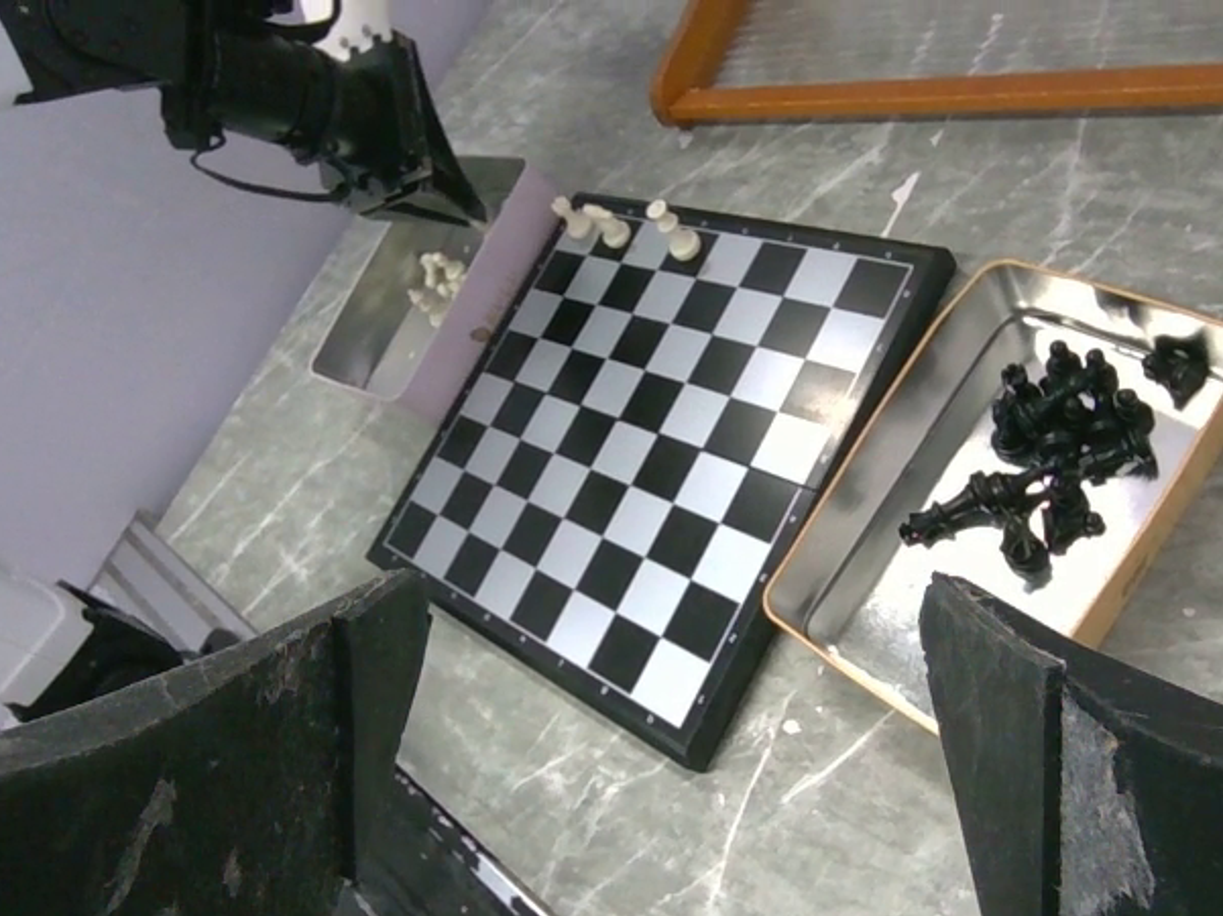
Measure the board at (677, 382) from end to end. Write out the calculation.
Actual size ≈ 28.2 cm
Edges: (534, 669), (759, 219)
Size in pixels = √((759 - 534)² + (669 - 219)²) = 503 px
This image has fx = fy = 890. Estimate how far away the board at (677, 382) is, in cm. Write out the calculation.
Distance from the camera = focal length · actual size / size in pixels = 890 · 28.2 / 503 = 49.9 cm
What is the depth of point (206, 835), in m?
0.083
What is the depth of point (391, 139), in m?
0.523
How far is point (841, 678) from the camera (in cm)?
40.0
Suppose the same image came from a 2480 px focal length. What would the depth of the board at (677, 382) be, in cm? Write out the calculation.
Distance from the camera = focal length · actual size / size in pixels = 2480 · 28.2 / 503 = 139.0 cm
